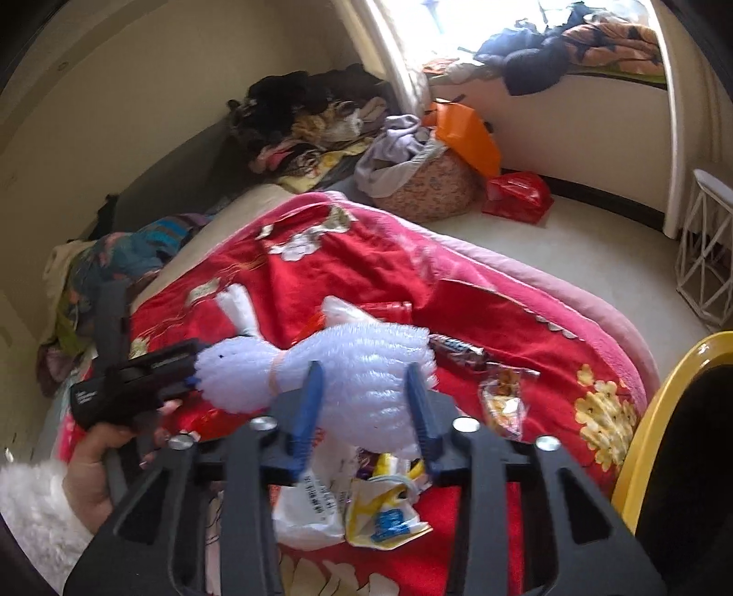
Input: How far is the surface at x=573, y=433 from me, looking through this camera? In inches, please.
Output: Somewhere near 5 in.
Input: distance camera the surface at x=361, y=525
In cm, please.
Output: That's 12 cm.
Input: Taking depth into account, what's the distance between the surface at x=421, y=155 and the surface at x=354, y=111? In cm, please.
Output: Somewhere around 59 cm.
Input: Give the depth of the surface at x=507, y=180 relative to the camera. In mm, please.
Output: Around 1179 mm.
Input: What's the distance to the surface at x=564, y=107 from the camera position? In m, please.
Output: 0.78 m, roughly.
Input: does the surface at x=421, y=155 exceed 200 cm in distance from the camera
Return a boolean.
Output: false
